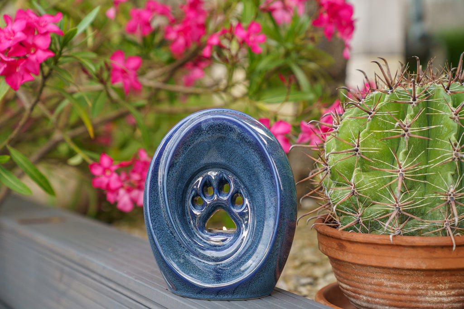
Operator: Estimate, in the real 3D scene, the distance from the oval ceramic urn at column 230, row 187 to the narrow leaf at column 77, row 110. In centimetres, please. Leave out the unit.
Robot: 28.0
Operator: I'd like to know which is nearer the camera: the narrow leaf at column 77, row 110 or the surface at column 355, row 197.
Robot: surface at column 355, row 197
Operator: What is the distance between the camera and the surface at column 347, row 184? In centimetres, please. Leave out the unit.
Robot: 66.3
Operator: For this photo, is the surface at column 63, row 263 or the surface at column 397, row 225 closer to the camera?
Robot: surface at column 397, row 225
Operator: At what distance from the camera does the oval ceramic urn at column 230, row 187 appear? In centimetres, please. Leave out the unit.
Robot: 69.4
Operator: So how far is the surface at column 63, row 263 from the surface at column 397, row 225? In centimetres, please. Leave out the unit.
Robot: 47.7
